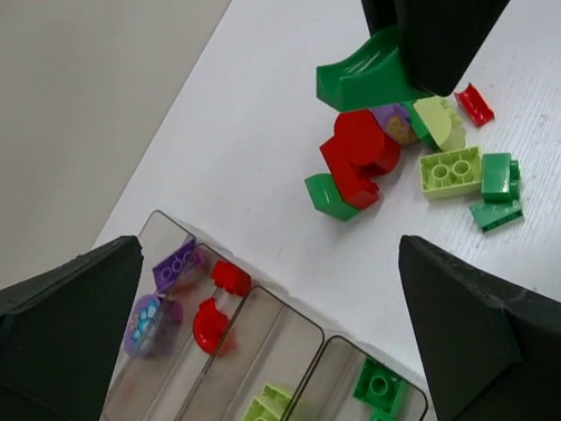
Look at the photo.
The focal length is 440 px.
Question: Does point (366, 408) lie farther from the camera than point (337, 219)? (Y/N)
Answer: N

Question: Does point (74, 208) lie farther from the camera than point (312, 281)? (Y/N)
Answer: Y

Question: Does point (427, 159) lie farther from the camera than point (28, 298)? (Y/N)
Answer: Y

Question: How far away does point (433, 353) sit from the point where this was shot? Answer in a sentence.
Answer: Looking through the camera, point (433, 353) is about 0.117 metres away.

Question: How far from point (433, 353) is point (337, 219)? Answer in a sentence.
Answer: The Euclidean distance from point (337, 219) to point (433, 353) measures 0.288 metres.

